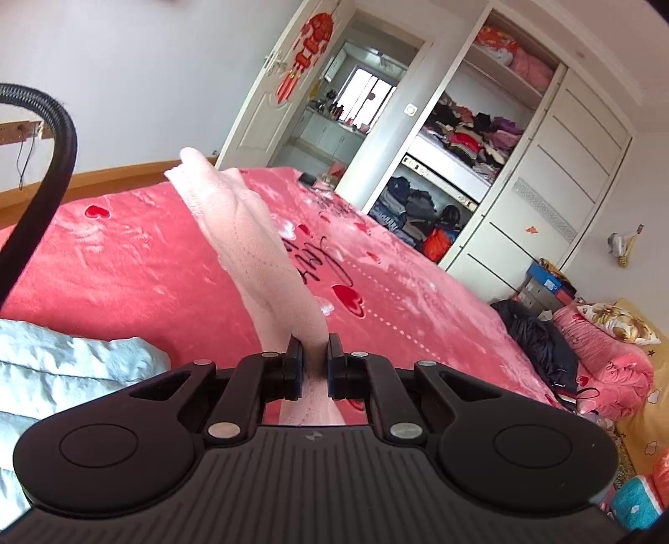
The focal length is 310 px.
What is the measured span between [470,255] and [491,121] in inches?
44.56

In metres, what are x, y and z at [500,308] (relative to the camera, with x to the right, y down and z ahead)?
(0.881, 0.206, 1.306)

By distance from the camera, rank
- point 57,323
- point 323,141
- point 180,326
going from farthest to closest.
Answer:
point 323,141
point 180,326
point 57,323

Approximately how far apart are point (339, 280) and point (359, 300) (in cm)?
6.0

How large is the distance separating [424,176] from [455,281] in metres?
1.166

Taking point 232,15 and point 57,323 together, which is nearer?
point 57,323

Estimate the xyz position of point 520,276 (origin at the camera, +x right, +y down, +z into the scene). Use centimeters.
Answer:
(158.3, 9.1, 206.4)

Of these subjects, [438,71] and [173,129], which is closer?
[173,129]

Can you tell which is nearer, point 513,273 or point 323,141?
point 513,273

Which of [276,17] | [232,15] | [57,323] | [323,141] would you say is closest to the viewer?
[57,323]

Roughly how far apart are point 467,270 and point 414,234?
1.612 feet

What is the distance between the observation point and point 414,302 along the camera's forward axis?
0.790 m

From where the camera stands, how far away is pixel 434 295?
94.7 cm

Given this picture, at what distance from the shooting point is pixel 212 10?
3.844 feet

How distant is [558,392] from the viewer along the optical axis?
0.814m

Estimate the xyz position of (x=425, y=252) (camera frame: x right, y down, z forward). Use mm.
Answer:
(823, -95, 2270)

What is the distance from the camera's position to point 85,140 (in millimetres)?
1059

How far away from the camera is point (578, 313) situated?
42.41 inches

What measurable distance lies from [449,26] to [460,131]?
102.9cm

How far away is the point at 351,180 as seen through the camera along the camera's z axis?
2.537 m

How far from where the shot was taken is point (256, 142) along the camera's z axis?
2.393 m

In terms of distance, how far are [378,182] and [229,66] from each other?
4.325 feet

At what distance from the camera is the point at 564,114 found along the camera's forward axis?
1.578 m
